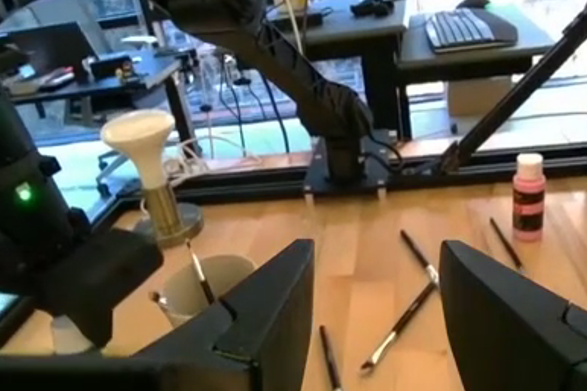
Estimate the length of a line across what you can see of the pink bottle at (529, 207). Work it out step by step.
True size ≈ 10.3 cm
Edges: (529, 154), (529, 241)
Size in pixels = 241 - 154 = 87 px
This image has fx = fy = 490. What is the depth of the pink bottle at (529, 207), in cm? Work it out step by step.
Distance from the camera = focal length × true size / size in pixels = 490 × 10.3 / 87 = 58.0 cm
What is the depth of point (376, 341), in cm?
46.6
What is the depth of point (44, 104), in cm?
308.5
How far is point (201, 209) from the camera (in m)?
0.761
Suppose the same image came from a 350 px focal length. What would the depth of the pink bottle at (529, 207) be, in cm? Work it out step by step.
Distance from the camera = focal length × true size / size in pixels = 350 × 10.3 / 87 = 41.4 cm
